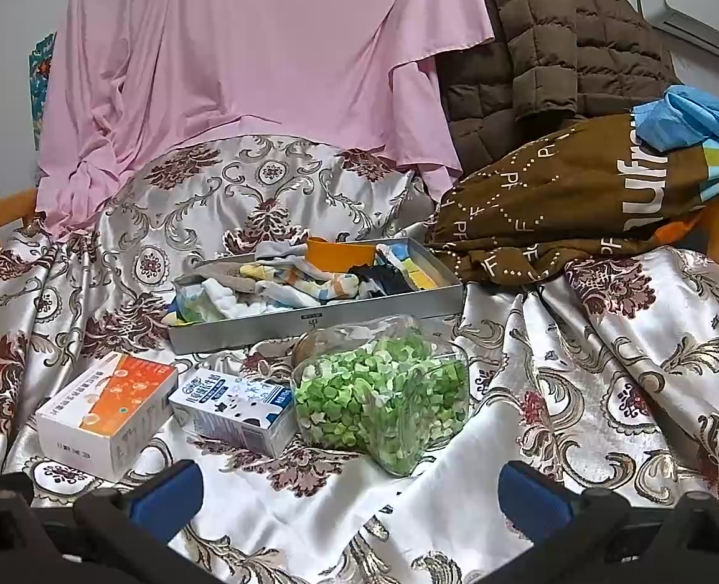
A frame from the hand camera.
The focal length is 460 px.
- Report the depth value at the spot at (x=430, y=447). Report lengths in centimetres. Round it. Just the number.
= 34
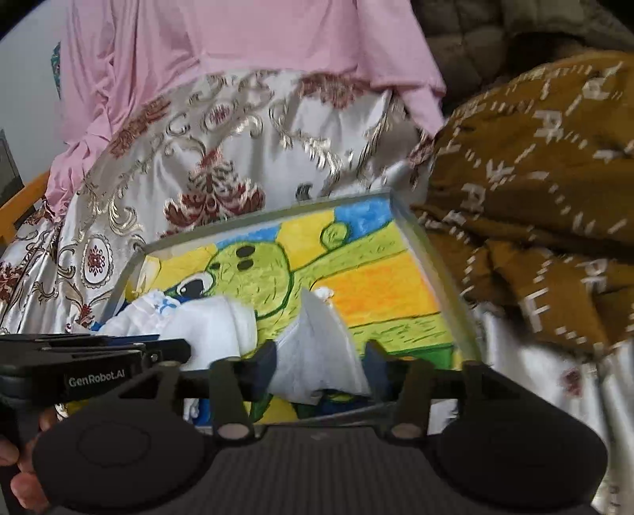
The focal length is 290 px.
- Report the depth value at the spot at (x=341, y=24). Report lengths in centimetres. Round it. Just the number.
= 54
